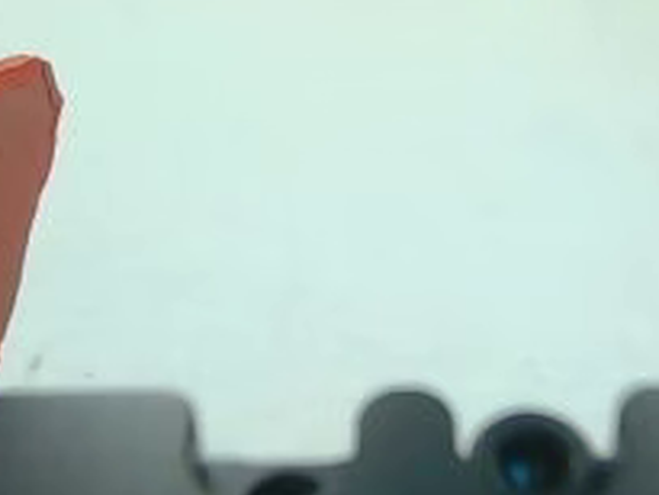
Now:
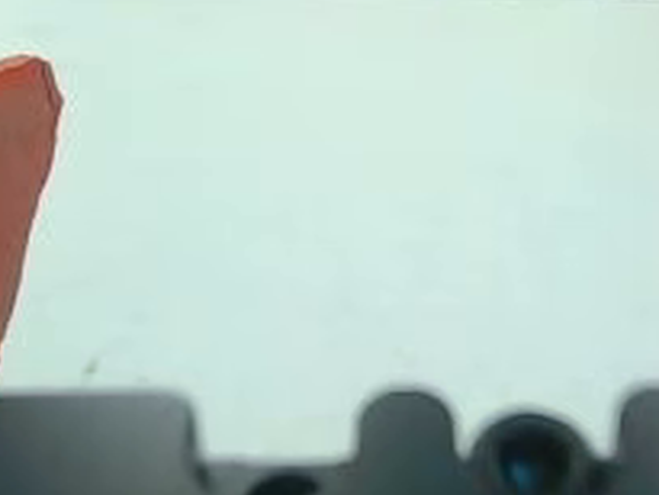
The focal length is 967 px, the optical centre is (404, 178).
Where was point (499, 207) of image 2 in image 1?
[450, 191]
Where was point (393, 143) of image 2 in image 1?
[342, 128]
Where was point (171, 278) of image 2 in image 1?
[120, 270]
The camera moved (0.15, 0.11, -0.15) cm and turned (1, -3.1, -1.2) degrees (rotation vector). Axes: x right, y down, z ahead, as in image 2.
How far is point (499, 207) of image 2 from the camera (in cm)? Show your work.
Same point in image 1: (450, 191)
Lens distortion: small
Without the rotation = (450, 191) rotated by (-1, 3.1, 1.2) degrees = (502, 209)
Shift in x = 502 - 499 = 3 px, too small to triangulate
Depth by eye ≈ 38.9 cm
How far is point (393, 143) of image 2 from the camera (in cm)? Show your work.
Same point in image 1: (342, 128)
Lens distortion: small
Without the rotation = (342, 128) rotated by (-1, 3.1, 1.2) degrees = (395, 144)
Shift in x = 395 - 393 = 2 px, too small to triangulate
Depth by eye ≈ 45.9 cm
